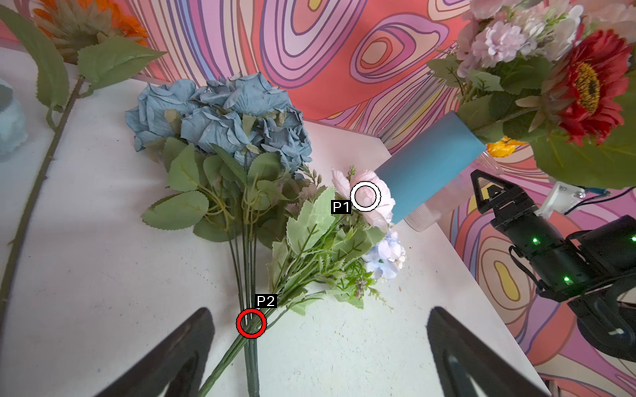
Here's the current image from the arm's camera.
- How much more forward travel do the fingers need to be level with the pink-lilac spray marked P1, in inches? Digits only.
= 4.6
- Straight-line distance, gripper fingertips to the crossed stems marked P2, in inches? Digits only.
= 4.8
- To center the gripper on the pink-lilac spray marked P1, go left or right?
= right
